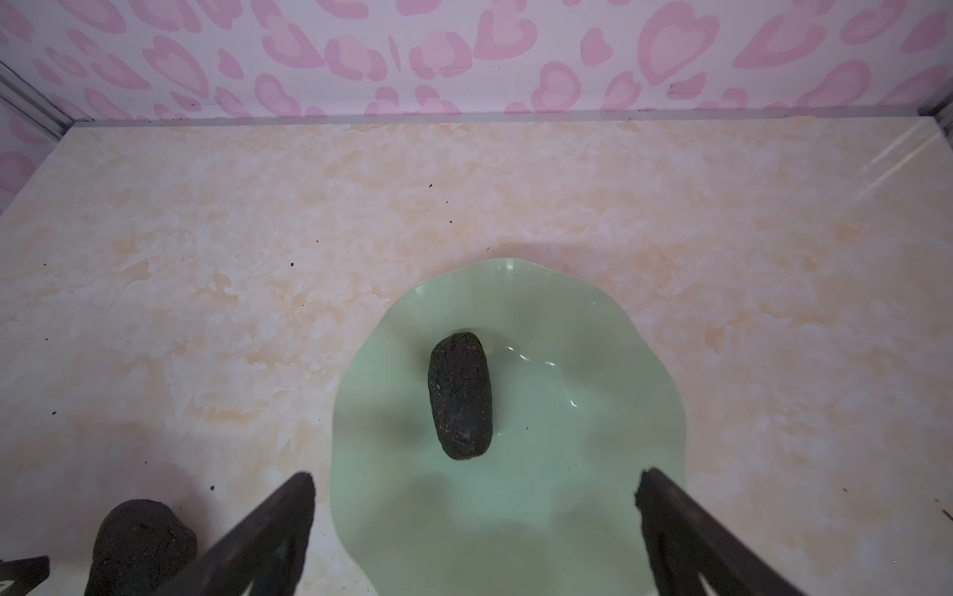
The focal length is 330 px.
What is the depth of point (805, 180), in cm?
32.8
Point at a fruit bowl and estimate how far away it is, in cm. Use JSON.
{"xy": [521, 520], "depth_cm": 23.9}
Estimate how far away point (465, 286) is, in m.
0.259
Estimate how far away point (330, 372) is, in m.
0.306
